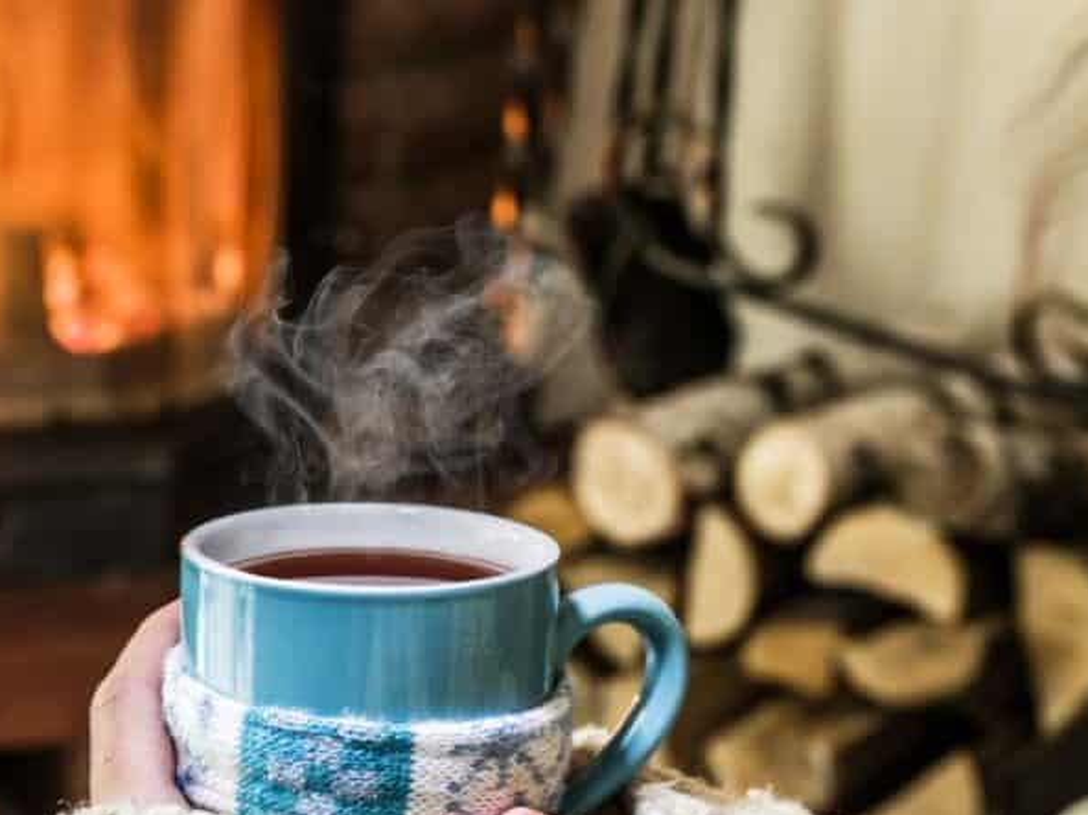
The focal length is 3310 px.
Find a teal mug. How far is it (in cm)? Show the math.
Pixel: (418, 661)
Edge pixels: (219, 517), (608, 797)
Span in pixels = sqrt((608 - 219)^2 + (797 - 517)^2) = 479 px
Actual span ≈ 11.4 cm
Depth = focal length * actual span / span in pixels = 3310 * 11.4 / 479 = 78.8 cm
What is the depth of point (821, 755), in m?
1.565
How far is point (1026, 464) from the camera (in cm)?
159.7
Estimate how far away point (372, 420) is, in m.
0.994
